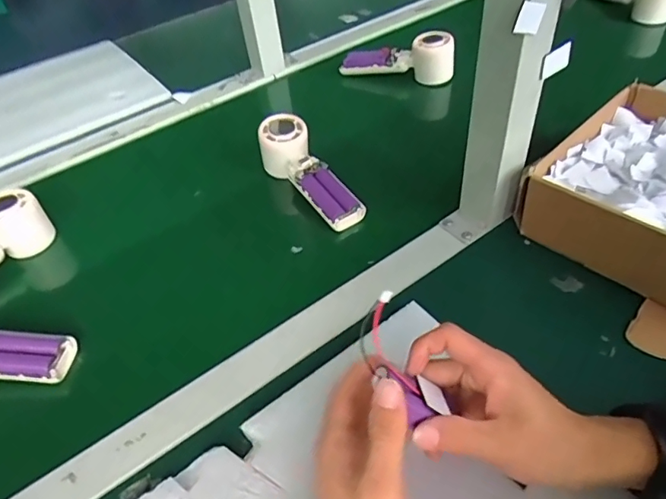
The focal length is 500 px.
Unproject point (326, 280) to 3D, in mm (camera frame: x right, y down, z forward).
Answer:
(-7, 35, 568)

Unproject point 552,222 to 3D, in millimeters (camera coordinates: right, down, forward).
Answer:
(200, -25, 455)

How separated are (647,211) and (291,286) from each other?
36.3 cm

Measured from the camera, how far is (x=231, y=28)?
3.182 feet

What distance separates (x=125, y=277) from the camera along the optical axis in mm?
611

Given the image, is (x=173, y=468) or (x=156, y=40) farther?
(x=156, y=40)

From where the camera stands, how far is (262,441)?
1.204 ft

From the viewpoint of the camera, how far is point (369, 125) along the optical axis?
78.8cm

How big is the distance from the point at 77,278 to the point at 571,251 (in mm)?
536

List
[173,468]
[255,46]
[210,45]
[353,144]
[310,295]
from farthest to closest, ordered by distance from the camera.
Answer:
[210,45]
[353,144]
[255,46]
[310,295]
[173,468]

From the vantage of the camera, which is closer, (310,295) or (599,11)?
(310,295)

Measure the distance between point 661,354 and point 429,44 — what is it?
478 millimetres

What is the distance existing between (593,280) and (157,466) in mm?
397

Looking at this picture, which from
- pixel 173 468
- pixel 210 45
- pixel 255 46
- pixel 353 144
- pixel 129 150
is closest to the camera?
pixel 173 468

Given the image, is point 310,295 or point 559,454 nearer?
point 559,454

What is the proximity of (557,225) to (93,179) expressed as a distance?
524mm

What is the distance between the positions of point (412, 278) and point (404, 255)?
23mm

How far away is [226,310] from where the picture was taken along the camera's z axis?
608 millimetres

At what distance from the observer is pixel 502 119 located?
417 mm

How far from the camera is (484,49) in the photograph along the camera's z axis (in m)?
0.384

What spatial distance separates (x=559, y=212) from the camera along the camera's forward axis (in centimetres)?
44.4

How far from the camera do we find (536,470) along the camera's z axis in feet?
0.937

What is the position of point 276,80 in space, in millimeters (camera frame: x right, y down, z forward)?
(-89, -266, 786)
